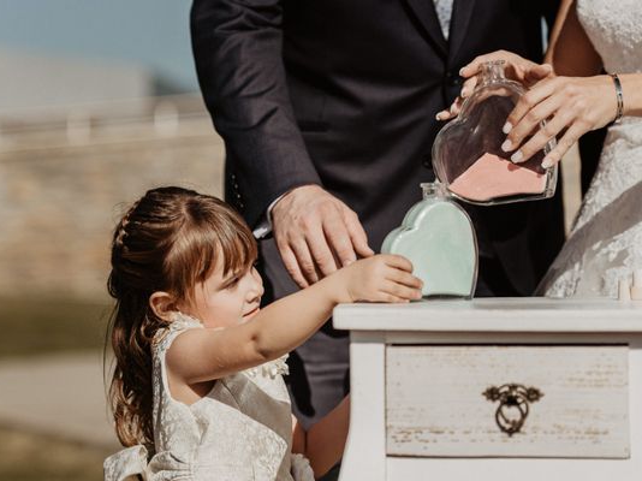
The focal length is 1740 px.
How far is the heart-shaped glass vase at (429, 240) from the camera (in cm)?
208.5
